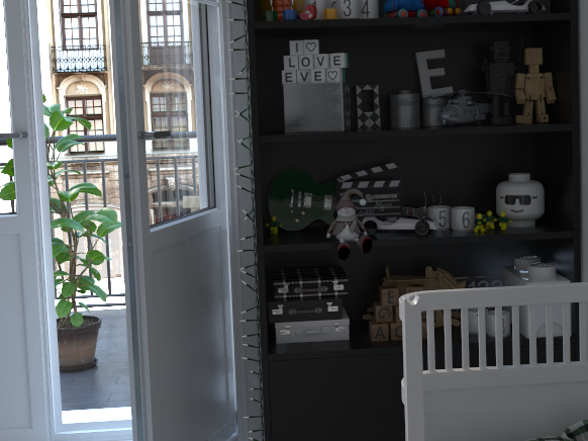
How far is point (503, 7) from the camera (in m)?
2.504
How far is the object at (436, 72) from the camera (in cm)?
276.3
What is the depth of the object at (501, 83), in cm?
267.3
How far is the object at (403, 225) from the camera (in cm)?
259.5
